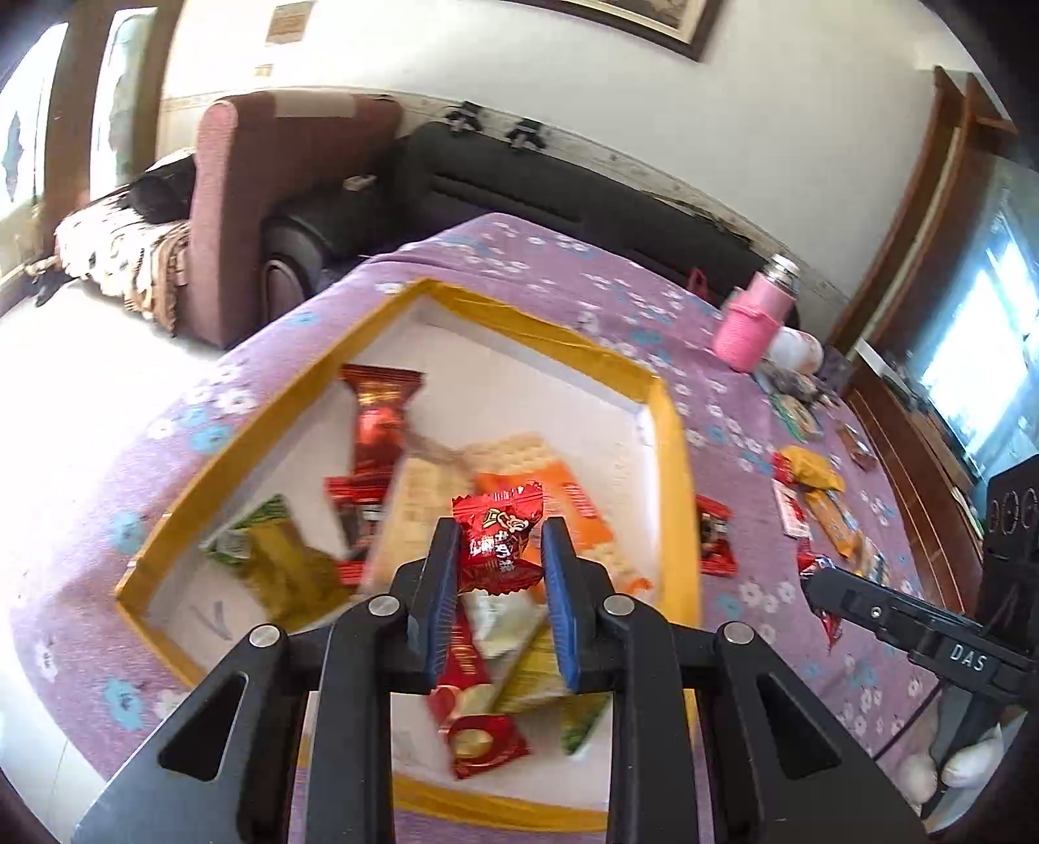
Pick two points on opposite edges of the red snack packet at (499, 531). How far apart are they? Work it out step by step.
Physical size ≈ 3.3 cm
Opposite edges: (497, 492), (504, 594)
Size in the image = √((504 - 497)² + (594 - 492)²) = 102 px
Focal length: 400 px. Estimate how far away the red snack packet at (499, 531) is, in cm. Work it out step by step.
Distance = focal length × physical size / size in the image = 400 × 3.3 / 102 = 12.9 cm
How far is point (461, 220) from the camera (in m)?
1.359
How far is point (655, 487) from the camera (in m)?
0.269
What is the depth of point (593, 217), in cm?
137.0
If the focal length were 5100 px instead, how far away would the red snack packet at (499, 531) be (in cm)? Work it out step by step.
Distance = focal length × physical size / size in the image = 5100 × 3.3 / 102 = 165.0 cm
